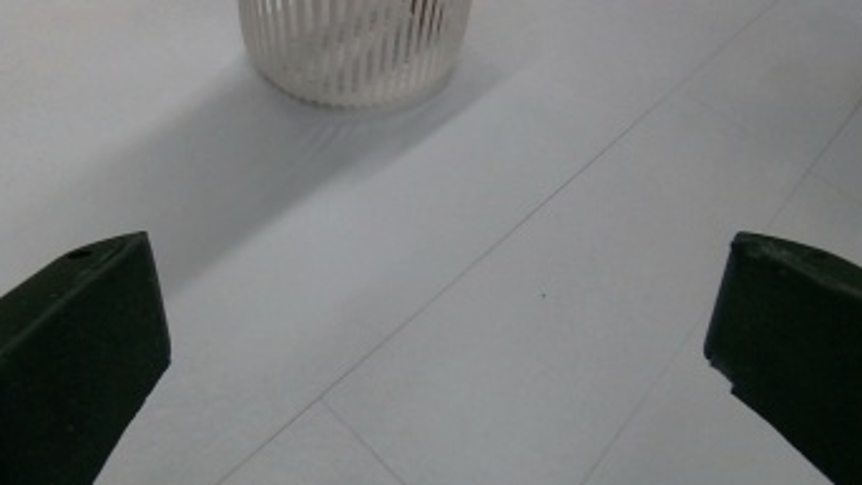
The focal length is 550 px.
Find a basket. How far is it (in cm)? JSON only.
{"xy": [355, 49], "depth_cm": 25.7}
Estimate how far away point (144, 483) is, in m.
0.183
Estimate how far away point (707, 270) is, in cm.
26.9
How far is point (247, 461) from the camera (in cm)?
19.2
